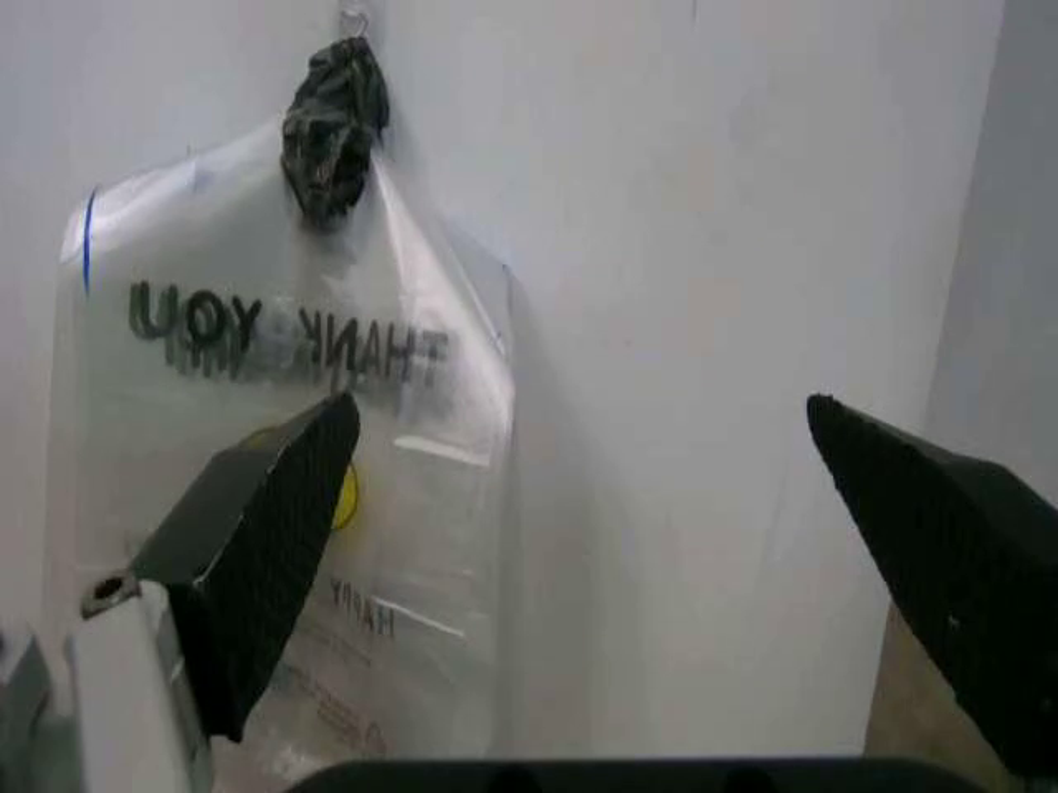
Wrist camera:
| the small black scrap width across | 69 mm |
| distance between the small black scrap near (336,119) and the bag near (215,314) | 143 mm |
